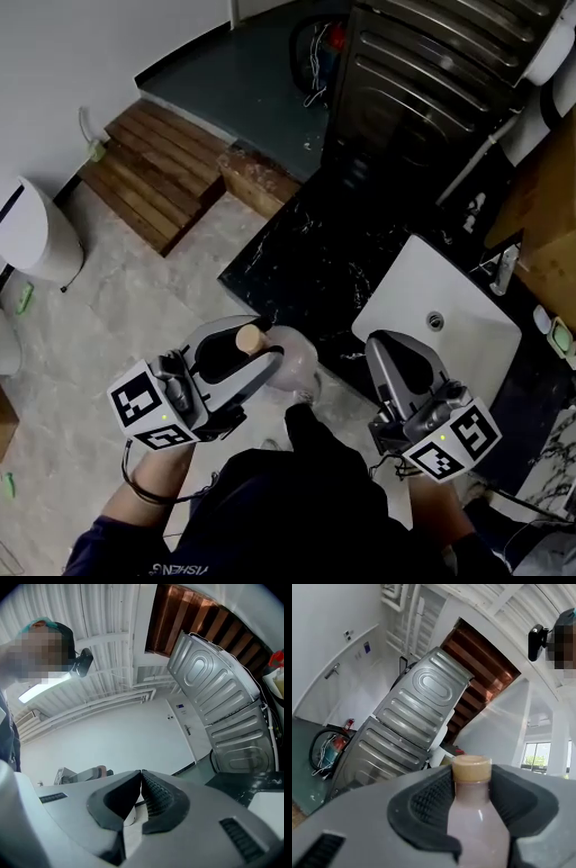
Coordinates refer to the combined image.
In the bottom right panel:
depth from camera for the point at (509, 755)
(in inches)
about 41.9 inches

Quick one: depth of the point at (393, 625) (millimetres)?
about 2011 millimetres

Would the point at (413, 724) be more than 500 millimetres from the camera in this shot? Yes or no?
yes

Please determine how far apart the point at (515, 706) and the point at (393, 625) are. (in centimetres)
about 288.2 centimetres

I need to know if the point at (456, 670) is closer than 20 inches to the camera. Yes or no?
no

